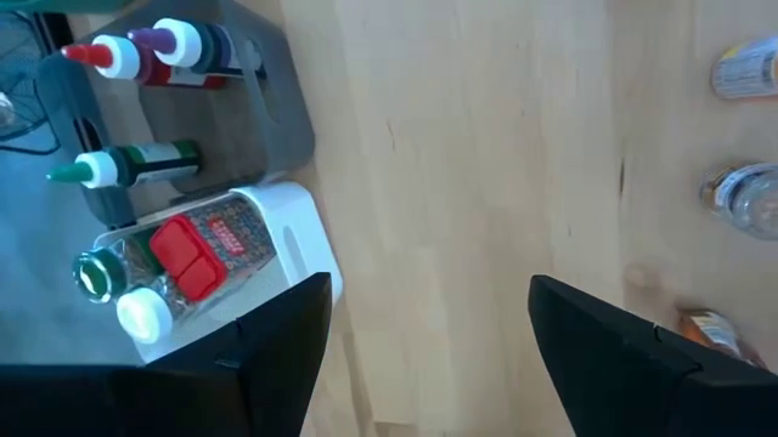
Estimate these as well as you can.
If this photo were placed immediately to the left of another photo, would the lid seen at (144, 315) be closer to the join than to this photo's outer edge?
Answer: no
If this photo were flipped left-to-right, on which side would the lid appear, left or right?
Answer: right
